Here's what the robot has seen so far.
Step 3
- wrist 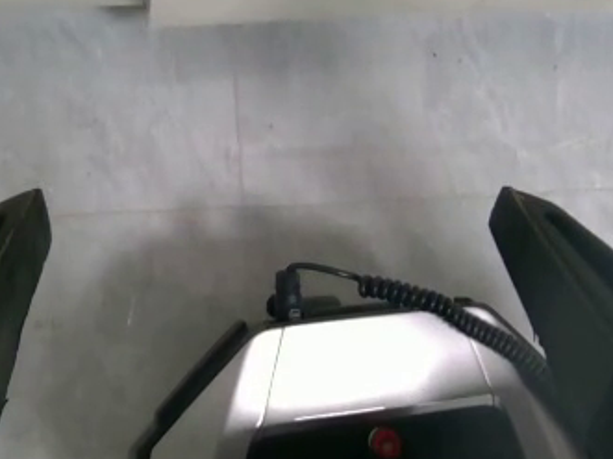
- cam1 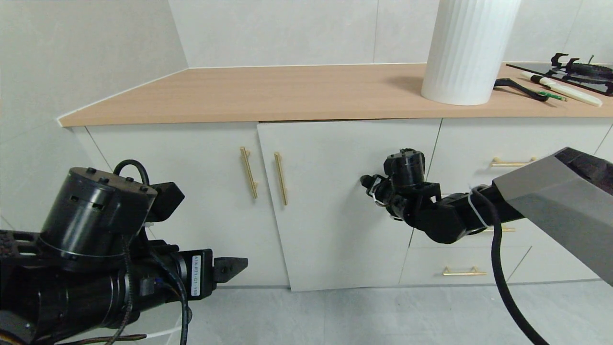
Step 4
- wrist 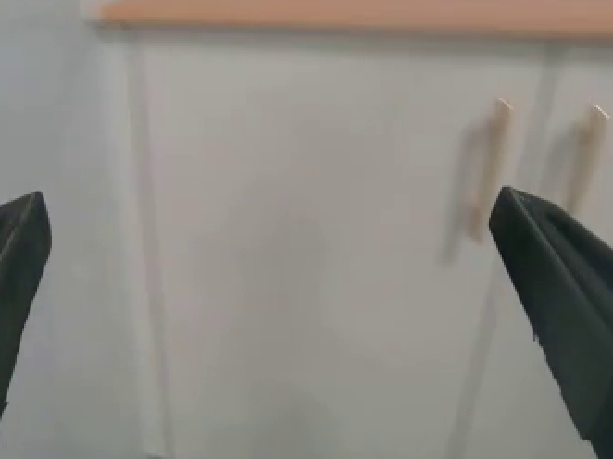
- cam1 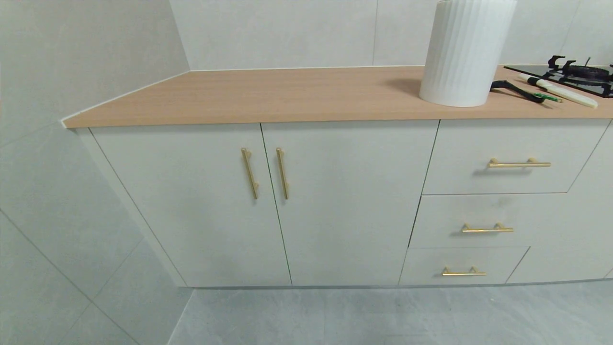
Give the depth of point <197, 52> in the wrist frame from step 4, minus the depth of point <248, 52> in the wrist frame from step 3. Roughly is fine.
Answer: -0.20 m
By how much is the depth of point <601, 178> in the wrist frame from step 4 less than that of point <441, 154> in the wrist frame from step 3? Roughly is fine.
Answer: 0.25 m
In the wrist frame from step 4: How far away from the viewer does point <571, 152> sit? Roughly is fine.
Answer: 0.62 m
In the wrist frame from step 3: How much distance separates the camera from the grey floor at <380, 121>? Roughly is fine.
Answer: 0.85 m
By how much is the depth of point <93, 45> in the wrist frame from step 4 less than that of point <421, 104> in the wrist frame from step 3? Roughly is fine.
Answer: 0.26 m
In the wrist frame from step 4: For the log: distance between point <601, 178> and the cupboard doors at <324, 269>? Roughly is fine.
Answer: 0.29 m
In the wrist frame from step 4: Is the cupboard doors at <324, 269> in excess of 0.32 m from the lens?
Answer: yes
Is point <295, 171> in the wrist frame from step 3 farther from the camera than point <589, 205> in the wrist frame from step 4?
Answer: yes
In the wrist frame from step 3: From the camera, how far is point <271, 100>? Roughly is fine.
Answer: 0.81 m
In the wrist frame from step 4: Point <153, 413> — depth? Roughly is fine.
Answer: 0.84 m
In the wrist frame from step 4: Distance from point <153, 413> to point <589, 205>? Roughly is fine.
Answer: 0.61 m
